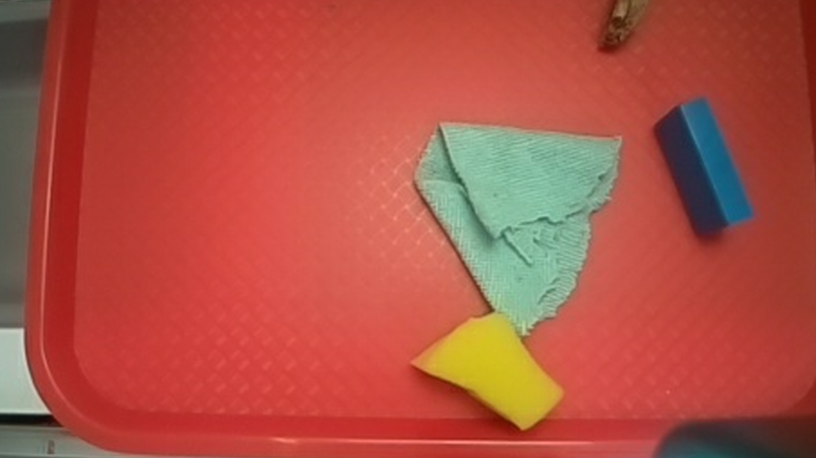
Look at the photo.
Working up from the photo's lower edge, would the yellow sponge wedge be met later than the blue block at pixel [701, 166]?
No.
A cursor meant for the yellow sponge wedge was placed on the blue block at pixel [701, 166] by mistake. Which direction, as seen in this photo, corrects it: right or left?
Left.
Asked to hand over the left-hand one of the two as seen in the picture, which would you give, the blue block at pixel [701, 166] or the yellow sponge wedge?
The yellow sponge wedge.
